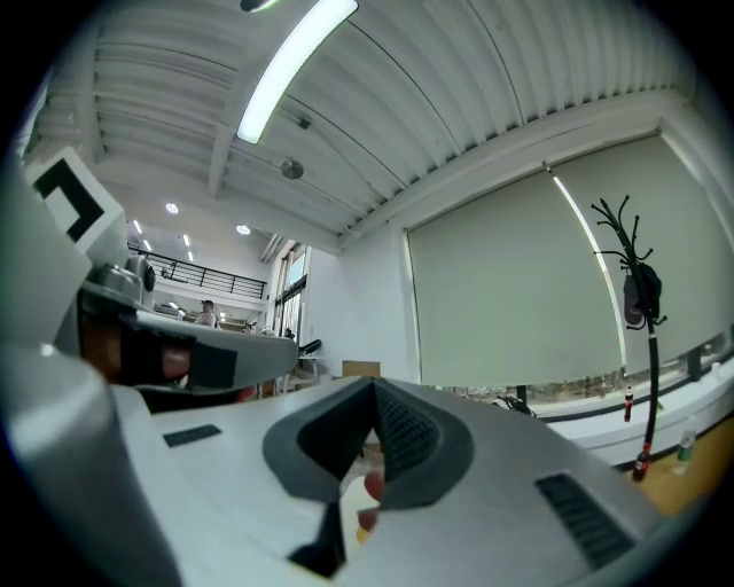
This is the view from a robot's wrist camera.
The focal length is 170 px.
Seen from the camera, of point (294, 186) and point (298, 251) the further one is point (298, 251).
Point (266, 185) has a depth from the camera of 1.6 metres.
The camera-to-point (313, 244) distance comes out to 2.4 metres.
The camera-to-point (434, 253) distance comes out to 1.8 metres.
